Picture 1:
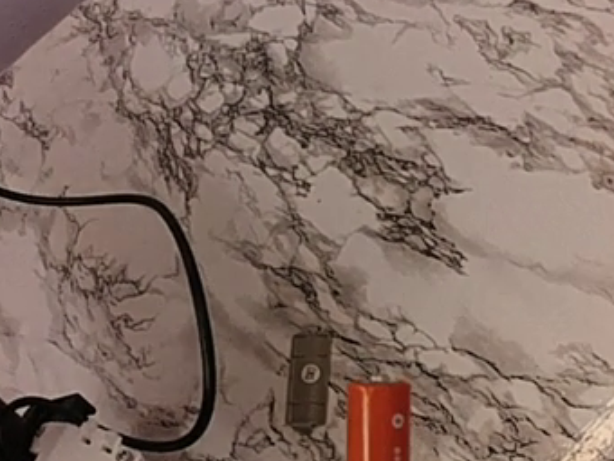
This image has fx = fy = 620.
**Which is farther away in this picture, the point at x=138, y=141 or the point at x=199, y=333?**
The point at x=138, y=141

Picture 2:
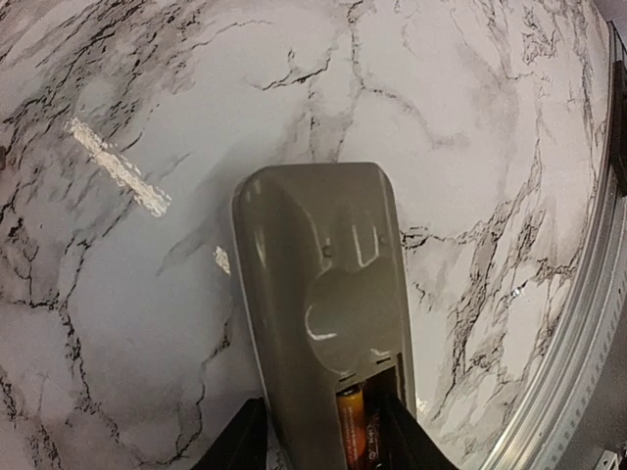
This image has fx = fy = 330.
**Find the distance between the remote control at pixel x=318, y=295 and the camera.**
Approximately 3.1 inches

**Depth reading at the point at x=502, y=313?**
Approximately 5.5 inches

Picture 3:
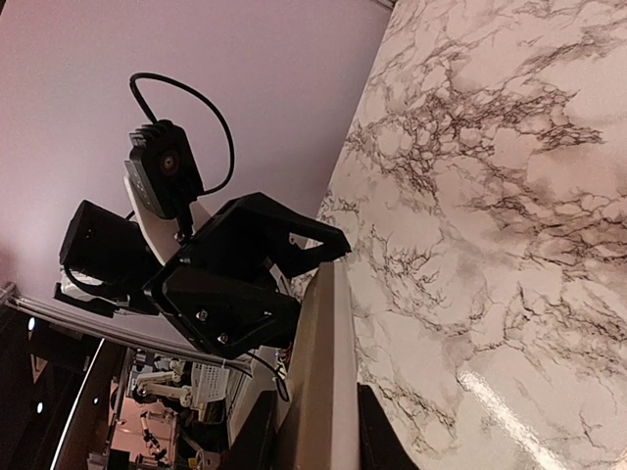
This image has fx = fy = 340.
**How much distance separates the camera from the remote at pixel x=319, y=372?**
Approximately 3.3 inches

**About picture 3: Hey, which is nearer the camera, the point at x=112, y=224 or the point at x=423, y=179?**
The point at x=112, y=224

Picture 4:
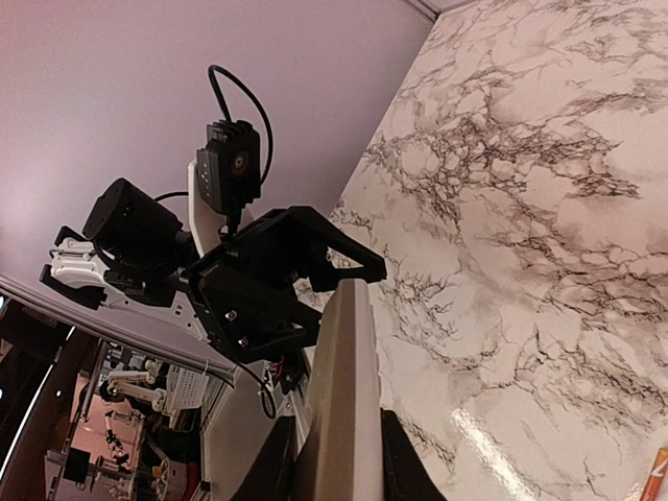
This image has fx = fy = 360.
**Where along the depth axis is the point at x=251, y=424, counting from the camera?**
Approximately 25.8 inches

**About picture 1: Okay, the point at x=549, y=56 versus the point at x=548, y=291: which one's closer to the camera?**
The point at x=548, y=291

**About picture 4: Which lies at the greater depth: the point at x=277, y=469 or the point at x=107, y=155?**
The point at x=107, y=155

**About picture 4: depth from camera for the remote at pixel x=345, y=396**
Approximately 3.3 inches

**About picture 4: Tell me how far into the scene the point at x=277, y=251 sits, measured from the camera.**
Approximately 10.1 inches

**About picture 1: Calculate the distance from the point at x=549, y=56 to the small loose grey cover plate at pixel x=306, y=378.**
Approximately 11.1 inches

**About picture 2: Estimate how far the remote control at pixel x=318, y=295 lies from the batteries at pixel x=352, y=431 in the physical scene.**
Approximately 1.6 inches

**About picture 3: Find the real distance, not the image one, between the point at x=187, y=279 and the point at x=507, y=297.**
Approximately 9.5 inches

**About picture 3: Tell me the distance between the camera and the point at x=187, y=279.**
Approximately 7.0 inches

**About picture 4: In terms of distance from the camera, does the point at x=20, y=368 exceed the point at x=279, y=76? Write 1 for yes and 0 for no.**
1

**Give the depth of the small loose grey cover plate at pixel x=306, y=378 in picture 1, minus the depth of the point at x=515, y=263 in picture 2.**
8.3 inches

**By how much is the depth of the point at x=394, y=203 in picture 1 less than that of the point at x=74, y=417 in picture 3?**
117.6 inches

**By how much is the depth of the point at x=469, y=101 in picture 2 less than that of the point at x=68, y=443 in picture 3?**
117.5 inches

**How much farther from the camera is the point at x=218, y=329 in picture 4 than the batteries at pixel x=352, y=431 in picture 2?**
5.4 inches

